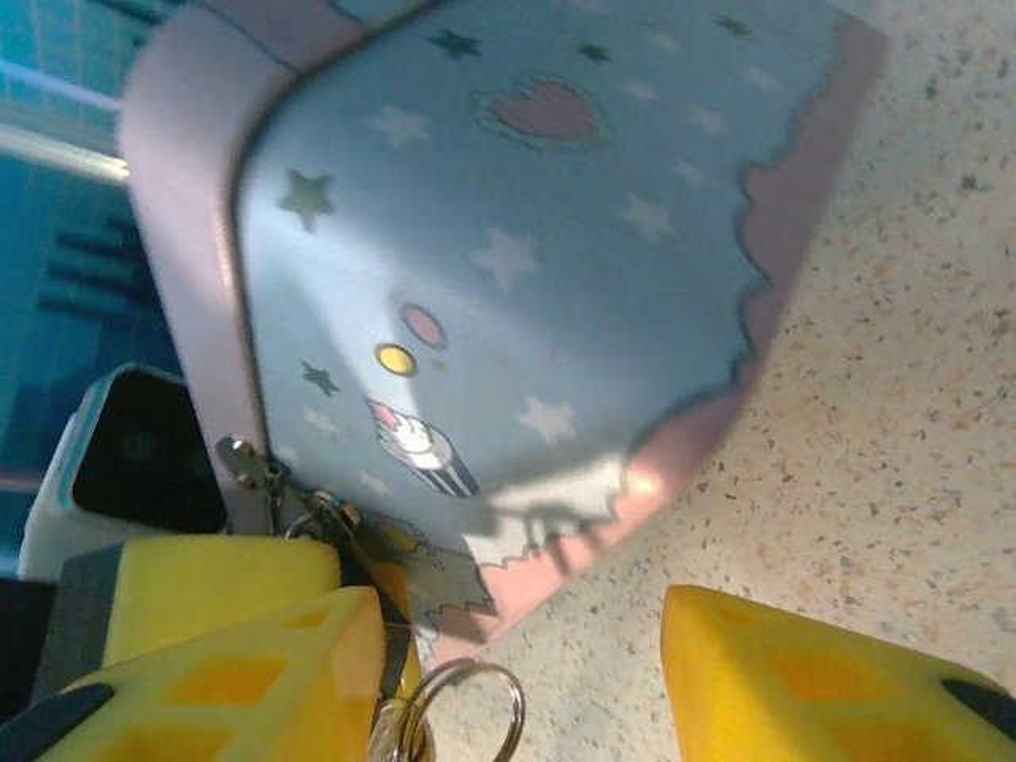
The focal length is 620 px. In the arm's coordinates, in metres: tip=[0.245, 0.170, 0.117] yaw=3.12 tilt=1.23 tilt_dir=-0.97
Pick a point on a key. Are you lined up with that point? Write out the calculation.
Key: at (391, 734)
Going straight down, the gripper lands at: (916, 627)
Error right in the picture ≈ -0.039 m
Error up in the picture ≈ -0.018 m
Picture right, in the arm's axes = (cos(yaw), sin(yaw)) = (cos(3.12), sin(3.12)) = (-1.000, 0.022)
Picture up, in the arm's axes = (-sin(yaw), cos(yaw)) = (-0.022, -1.000)
Move = error right · picture right + error up · picture up = -0.039 · (-1.000, 0.022) + (-0.018) · (-0.022, -1.000) = (0.039, 0.017) m
Goal = tip + move = (0.245, 0.170) + (0.039, 0.017) = (0.284, 0.187) m
Length of the move = √(0.039² + 0.017²) = 0.043 m
Lined up (within 0.02 m)? 0.043 ≥ 0.02, so no
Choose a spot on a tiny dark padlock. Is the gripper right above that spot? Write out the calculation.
Tiny dark padlock: at (392, 662)
Going straight down, the gripper lands at: (916, 627)
Error right in the picture ≈ -0.025 m
Error up in the picture ≈ -0.006 m
Picture right, in the arm's axes = (cos(yaw), sin(yaw)) = (cos(3.12), sin(3.12)) = (-1.000, 0.022)
Picture up, in the arm's axes = (-sin(yaw), cos(yaw)) = (-0.022, -1.000)
Move = error right · picture right + error up · picture up = -0.025 · (-1.000, 0.022) + (-0.006) · (-0.022, -1.000) = (0.025, 0.005) m
Goal = tip + move = (0.245, 0.170) + (0.025, 0.005) = (0.270, 0.175) m
Length of the move = √(0.025² + 0.005²) = 0.025 m
Lined up (within 0.02 m)? 0.025 ≥ 0.02, so no
